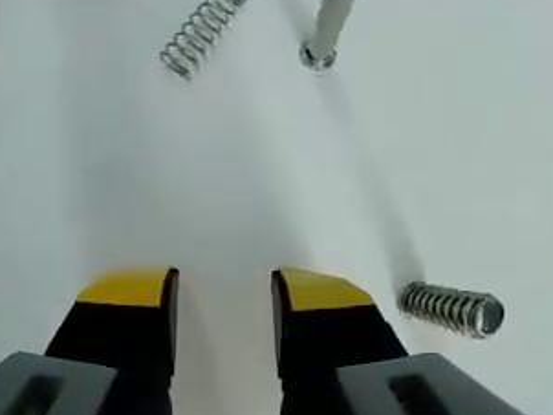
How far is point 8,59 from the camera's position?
15.5 cm

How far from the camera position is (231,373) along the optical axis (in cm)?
14.8

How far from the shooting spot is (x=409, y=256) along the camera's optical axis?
0.17 meters

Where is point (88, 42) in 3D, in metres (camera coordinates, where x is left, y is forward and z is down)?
(0.092, 0.162, -0.079)

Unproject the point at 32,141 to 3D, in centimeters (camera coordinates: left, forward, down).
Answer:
(11.2, 15.2, -2.6)

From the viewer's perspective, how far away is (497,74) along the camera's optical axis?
0.618ft

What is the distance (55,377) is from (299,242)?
112 millimetres

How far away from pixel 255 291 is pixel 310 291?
0.183 feet

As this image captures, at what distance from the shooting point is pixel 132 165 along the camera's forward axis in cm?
15.6

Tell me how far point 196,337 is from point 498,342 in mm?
144

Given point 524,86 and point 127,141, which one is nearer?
point 127,141

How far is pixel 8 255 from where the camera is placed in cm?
14.2

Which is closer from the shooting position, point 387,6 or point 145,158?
point 145,158

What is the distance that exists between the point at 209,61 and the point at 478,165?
14.3cm

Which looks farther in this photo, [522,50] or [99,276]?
[522,50]

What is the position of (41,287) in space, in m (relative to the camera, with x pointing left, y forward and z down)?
(0.097, 0.143, 0.040)

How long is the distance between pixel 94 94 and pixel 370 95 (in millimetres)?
130

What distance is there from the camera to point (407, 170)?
171 millimetres

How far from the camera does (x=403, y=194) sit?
0.17 m

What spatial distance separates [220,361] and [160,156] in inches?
3.55

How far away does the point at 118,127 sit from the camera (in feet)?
0.52
